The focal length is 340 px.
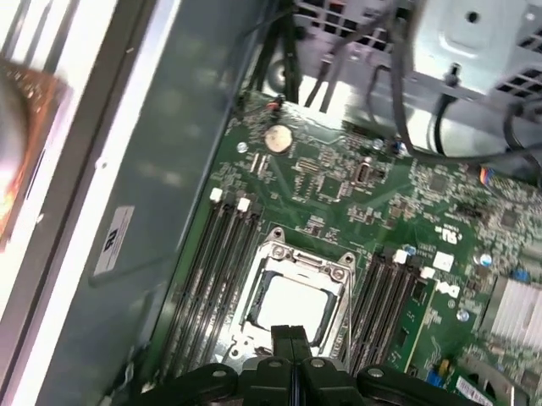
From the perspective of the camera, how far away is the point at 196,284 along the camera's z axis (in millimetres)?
249

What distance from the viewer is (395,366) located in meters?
0.224

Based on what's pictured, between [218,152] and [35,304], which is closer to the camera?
[35,304]

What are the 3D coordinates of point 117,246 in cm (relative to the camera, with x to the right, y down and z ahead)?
(-6.7, 1.8, 14.7)

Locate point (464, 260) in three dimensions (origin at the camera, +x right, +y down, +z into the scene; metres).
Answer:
(0.144, 0.040, 0.246)

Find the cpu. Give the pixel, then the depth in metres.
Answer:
[292,307], 0.240 metres

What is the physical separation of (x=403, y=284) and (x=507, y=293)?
0.235 feet

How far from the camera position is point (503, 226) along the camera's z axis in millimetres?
245

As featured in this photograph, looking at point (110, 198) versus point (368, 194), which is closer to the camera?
point (110, 198)

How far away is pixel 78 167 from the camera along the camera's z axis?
101 mm

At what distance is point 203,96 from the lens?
7.40 inches

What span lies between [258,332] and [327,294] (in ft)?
0.185

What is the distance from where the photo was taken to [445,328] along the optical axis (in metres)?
0.245

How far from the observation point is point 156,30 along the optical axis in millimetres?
102

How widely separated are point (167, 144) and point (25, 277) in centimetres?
8.4

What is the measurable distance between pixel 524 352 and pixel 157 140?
28.9 cm

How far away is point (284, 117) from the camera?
0.252m

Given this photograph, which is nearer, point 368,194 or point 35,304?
point 35,304
